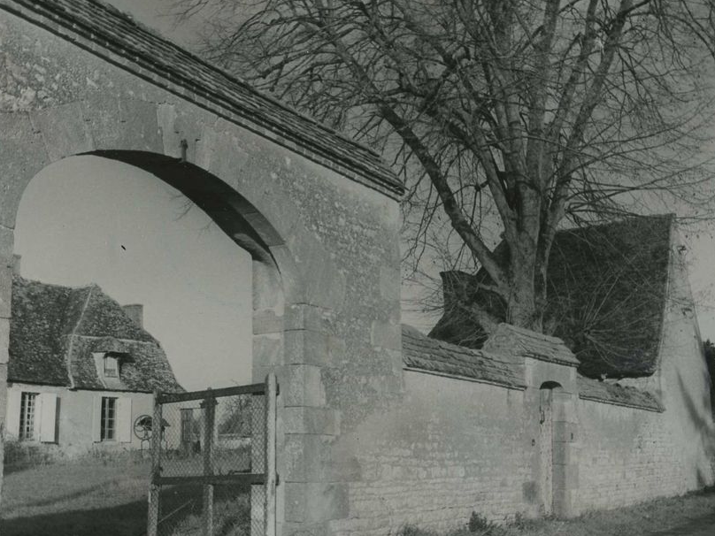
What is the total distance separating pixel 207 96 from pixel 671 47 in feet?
33.4

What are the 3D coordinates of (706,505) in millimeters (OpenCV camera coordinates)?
(7072, 4817, 18571)

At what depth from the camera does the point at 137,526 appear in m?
11.7

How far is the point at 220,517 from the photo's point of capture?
10.2 metres

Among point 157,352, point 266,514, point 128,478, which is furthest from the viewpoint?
point 157,352

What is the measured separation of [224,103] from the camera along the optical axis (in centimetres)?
792

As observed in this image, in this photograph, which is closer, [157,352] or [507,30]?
[507,30]

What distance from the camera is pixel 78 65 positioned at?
650cm

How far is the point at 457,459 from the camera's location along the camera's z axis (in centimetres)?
1078

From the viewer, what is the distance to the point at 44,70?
6211 mm

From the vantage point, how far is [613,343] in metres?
20.5

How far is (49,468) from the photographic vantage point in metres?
22.1

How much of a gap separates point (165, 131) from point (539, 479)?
8224mm

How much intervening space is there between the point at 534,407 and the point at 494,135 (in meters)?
5.10

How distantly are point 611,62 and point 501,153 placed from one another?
251 cm

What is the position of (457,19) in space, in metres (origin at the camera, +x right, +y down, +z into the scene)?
(1.68, -4.17, 15.29)

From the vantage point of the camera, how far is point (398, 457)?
9.70m

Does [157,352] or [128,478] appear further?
[157,352]

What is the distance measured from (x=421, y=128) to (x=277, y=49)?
2786mm

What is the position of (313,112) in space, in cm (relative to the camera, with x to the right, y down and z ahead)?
(-74, -262, 1527)

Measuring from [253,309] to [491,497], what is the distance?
182 inches

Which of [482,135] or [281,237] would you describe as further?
[482,135]

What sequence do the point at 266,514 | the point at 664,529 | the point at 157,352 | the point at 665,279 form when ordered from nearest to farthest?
1. the point at 266,514
2. the point at 664,529
3. the point at 665,279
4. the point at 157,352
